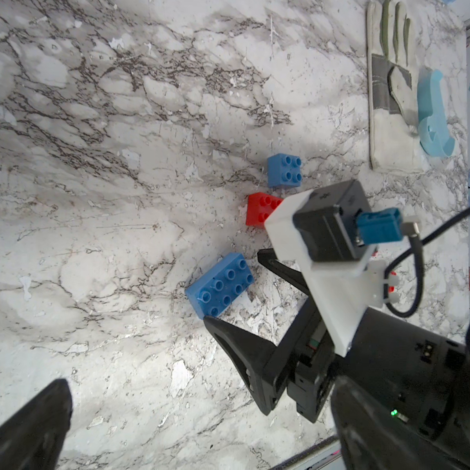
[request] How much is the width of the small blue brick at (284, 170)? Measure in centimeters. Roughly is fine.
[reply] 4 cm
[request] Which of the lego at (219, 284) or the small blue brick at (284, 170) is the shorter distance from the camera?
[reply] The lego
